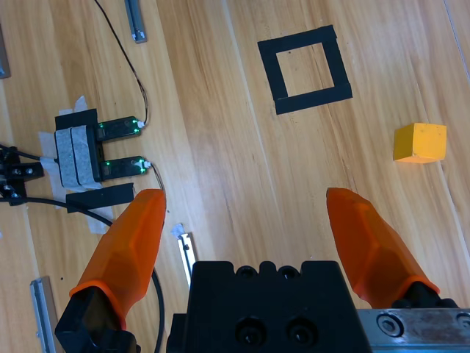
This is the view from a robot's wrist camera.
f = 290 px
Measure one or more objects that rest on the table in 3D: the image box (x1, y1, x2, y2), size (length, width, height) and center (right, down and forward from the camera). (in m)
1. orange cube: [394, 123, 446, 163], [0.044, 0.044, 0.039], [0.222, -0.037, 0.350] m

